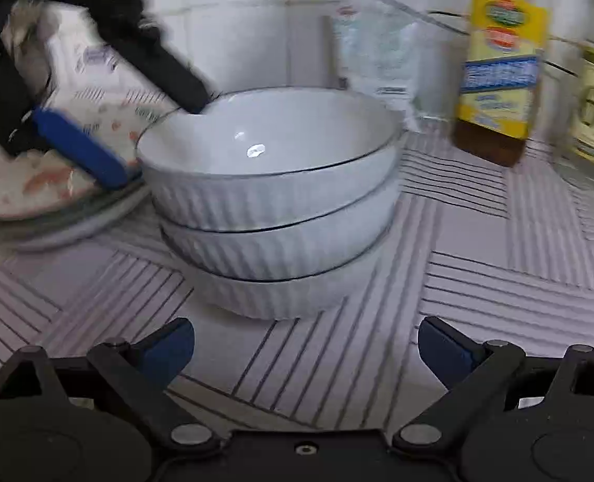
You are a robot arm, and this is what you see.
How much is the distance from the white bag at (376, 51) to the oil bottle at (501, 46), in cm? 13.2cm or so.
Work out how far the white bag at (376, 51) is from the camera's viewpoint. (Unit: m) Its depth is about 0.362m.
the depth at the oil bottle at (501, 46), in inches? Somewhere near 11.2in.
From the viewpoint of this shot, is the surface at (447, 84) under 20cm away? nope
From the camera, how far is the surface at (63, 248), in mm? It's roughly 257mm from the lens.
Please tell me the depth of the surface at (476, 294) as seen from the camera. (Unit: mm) Roughly 217mm from the viewpoint.
